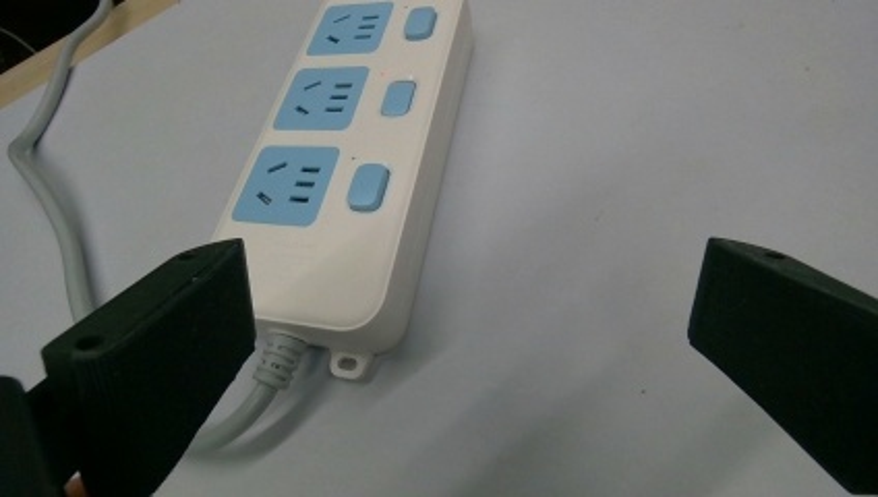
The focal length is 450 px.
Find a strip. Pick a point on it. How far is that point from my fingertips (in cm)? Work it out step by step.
Where the fingertips would meet: at (479, 256), depth ≈ 11.2 cm
Strip: at (346, 156), depth ≈ 16.2 cm
Forward = object depth - fingertip depth = 16.2 - 11.2 = 5.0 cm
Right of the fingertips ≈ -4.3 cm
Down from the fingertips ≈ -3.5 cm
Distance = sqrt(forward^2 + right^2 + down^2) = sqrt(5.0^2 + (-4.3)^2 + (-3.5)^2) = 7.5 cm
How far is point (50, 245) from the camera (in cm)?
21.5
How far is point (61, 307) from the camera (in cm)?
19.6
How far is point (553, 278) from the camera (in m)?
0.155
